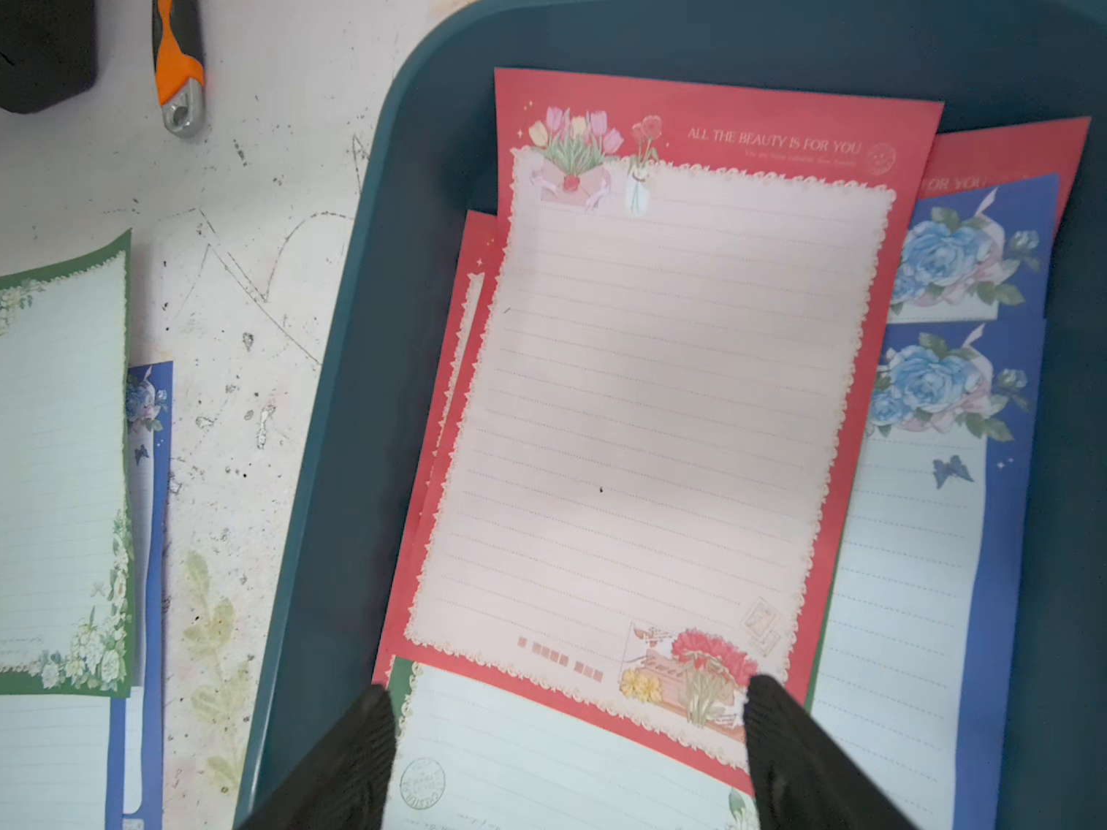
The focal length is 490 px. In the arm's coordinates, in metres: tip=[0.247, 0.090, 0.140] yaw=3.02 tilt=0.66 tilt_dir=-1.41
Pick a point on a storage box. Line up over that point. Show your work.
Storage box: at (1040, 59)
Spot straight below the gripper: (625, 607)
Offset right in the picture ≈ 0.134 m
Offset up in the picture ≈ 0.164 m
Picture right, in the arm's axes = (cos(yaw), sin(yaw)) = (cos(3.02), sin(3.02)) = (-0.993, 0.121)
Picture up, in the arm's axes = (-sin(yaw), cos(yaw)) = (-0.121, -0.993)
Move = offset right × picture right + offset up × picture up = 0.134 × (-0.993, 0.121) + 0.164 × (-0.121, -0.993) = (-0.153, -0.147) m
Goal = tip + move = (0.247, 0.090) + (-0.153, -0.147) = (0.094, -0.057) m
Distance to move = √((-0.153)² + (-0.147)²) = 0.212 m
Already lined up (within 0.02 m)? 0.212 ≥ 0.02, so no
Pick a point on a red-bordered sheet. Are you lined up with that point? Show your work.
Red-bordered sheet: at (704, 162)
Spot straight below the gripper: (625, 607)
Offset right in the picture ≈ 0.037 m
Offset up in the picture ≈ 0.171 m
Picture right, in the arm's axes = (cos(yaw), sin(yaw)) = (cos(3.02), sin(3.02)) = (-0.993, 0.121)
Picture up, in the arm's axes = (-sin(yaw), cos(yaw)) = (-0.121, -0.993)
Move = offset right × picture right + offset up × picture up = 0.037 × (-0.993, 0.121) + 0.171 × (-0.121, -0.993) = (-0.057, -0.165) m
Goal = tip + move = (0.247, 0.090) + (-0.057, -0.165) = (0.190, -0.075) m
Distance to move = √((-0.057)² + (-0.165)²) = 0.175 m
Lined up (within 0.02 m)? 0.175 ≥ 0.02, so no
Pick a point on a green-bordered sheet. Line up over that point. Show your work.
Green-bordered sheet: at (26, 616)
Spot straight below the gripper: (625, 607)
Offset right in the picture ≈ -0.355 m
Offset up in the picture ≈ -0.022 m
Picture right, in the arm's axes = (cos(yaw), sin(yaw)) = (cos(3.02), sin(3.02)) = (-0.993, 0.121)
Picture up, in the arm's axes = (-sin(yaw), cos(yaw)) = (-0.121, -0.993)
Move = offset right × picture right + offset up × picture up = -0.355 × (-0.993, 0.121) + (-0.022) × (-0.121, -0.993) = (0.355, -0.021) m
Goal = tip + move = (0.247, 0.090) + (0.355, -0.021) = (0.602, 0.069) m
Distance to move = √(0.355² + (-0.021)²) = 0.356 m
Already lined up (within 0.02 m)? 0.356 ≥ 0.02, so no
